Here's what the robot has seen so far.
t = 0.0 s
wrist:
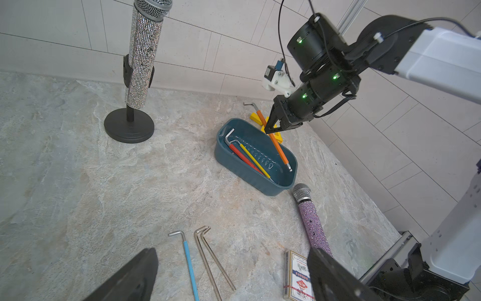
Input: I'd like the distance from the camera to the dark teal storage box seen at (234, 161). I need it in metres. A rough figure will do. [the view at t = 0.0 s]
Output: ~0.43 metres.
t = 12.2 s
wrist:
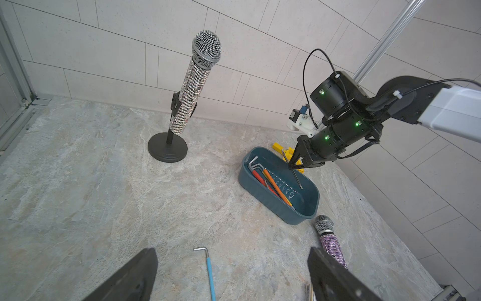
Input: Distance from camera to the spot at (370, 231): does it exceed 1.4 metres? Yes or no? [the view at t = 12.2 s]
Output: No.
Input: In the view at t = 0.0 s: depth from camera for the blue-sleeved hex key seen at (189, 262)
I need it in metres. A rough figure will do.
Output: ~0.29 metres.
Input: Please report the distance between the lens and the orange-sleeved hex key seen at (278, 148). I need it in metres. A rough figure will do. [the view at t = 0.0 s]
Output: ~0.48 metres.
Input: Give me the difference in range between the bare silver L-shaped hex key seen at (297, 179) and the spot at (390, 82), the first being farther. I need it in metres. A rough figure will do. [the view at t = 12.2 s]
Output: ~0.23 metres.
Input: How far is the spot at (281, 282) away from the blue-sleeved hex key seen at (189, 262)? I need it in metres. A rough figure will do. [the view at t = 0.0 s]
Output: ~0.19 metres.
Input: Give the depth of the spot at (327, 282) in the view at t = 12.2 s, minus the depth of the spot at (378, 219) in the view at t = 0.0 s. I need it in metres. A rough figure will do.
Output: -0.50 metres.
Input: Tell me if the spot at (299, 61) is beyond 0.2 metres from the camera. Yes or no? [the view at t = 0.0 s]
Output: Yes.
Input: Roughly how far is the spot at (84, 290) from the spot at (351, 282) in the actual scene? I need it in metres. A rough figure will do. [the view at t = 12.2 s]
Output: ~0.35 metres.
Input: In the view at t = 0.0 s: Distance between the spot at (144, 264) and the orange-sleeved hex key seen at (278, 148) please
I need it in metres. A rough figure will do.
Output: ~0.44 metres.
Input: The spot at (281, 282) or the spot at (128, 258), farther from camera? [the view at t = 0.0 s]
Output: The spot at (281, 282).
